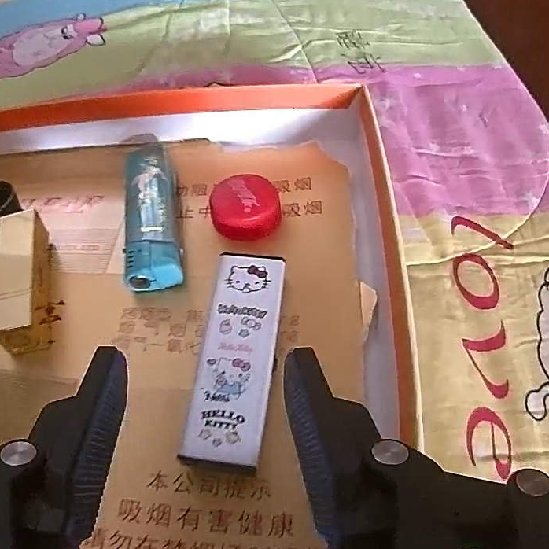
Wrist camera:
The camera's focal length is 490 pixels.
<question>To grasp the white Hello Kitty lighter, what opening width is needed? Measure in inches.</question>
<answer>1 in</answer>
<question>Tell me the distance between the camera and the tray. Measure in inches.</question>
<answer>7 in</answer>
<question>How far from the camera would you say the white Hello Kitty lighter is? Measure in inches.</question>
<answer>6 in</answer>
